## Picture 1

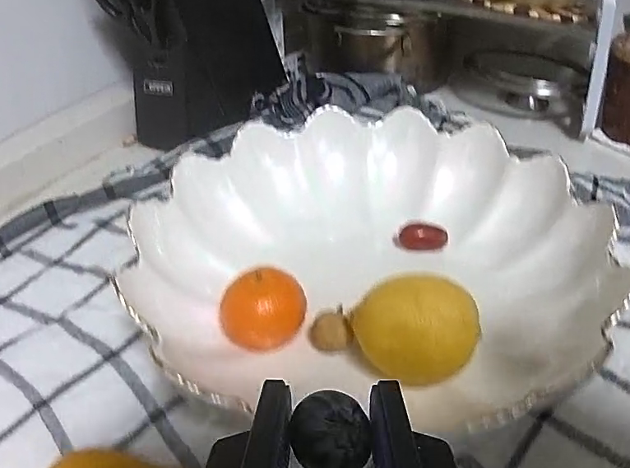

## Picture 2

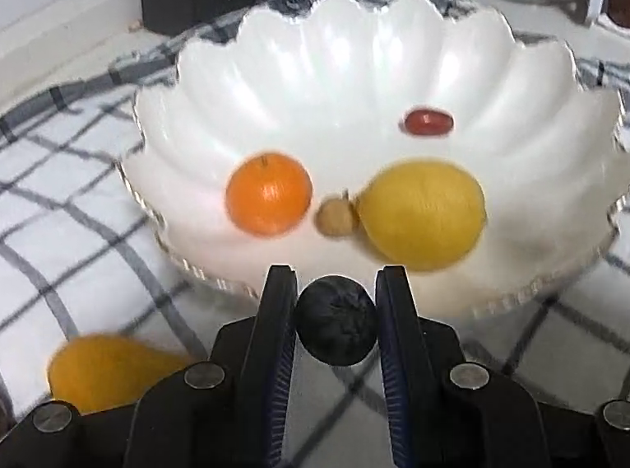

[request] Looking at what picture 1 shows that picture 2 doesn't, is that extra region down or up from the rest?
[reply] up
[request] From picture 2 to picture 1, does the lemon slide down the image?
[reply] yes
